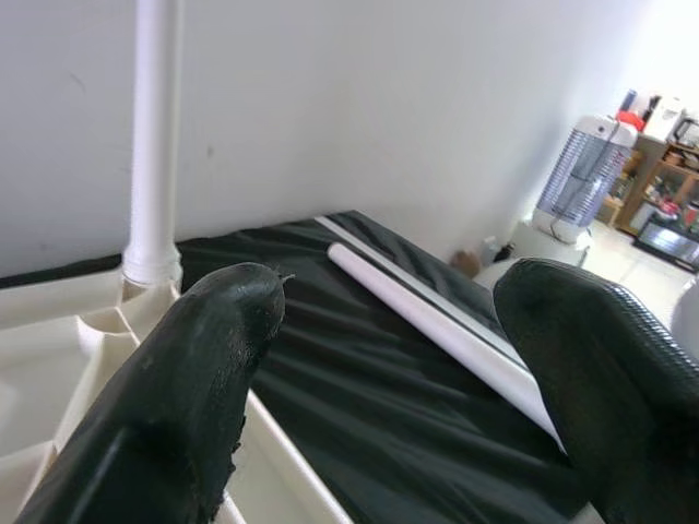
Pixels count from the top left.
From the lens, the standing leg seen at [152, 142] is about 13.3 in away.
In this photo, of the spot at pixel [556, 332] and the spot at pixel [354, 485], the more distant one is the spot at pixel [354, 485].
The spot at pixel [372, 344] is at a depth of 20.3 in.
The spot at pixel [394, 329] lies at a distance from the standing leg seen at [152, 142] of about 13.5 in.
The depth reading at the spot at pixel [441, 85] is 34.5 in.
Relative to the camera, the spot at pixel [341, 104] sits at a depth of 30.0 in.
